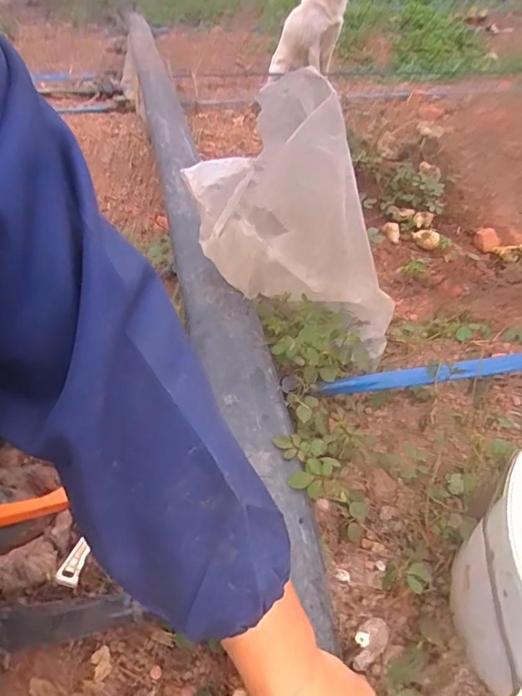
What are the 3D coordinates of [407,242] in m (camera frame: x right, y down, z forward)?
(0.355, -0.255, 1.123)

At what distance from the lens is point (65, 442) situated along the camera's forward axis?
24.0 centimetres

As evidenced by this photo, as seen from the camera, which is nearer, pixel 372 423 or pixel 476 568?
pixel 476 568

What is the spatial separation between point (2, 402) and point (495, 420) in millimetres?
624

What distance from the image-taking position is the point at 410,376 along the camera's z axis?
2.092 feet

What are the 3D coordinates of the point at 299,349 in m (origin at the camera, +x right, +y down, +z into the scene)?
(0.048, 0.002, 0.578)

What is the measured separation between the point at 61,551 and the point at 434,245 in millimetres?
979

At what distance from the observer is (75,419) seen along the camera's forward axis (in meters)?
0.236

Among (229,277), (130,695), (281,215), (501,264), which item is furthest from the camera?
(501,264)

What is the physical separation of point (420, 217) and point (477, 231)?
139mm

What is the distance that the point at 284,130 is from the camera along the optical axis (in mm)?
536

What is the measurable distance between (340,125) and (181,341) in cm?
30.8

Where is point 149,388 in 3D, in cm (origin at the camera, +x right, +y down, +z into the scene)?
(-5.9, 2.1, 24.6)

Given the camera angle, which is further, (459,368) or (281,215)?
(459,368)

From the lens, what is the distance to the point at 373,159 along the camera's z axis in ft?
3.752

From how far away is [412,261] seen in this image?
1.058 metres

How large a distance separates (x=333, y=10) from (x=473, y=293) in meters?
1.201

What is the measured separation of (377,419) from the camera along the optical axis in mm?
672

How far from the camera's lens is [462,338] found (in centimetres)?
77.0

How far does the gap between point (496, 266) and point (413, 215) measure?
0.231 meters

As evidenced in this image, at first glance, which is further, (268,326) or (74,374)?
(268,326)

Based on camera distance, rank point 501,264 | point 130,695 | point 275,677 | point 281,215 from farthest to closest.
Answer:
point 501,264 > point 281,215 > point 130,695 > point 275,677

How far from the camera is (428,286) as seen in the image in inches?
40.91
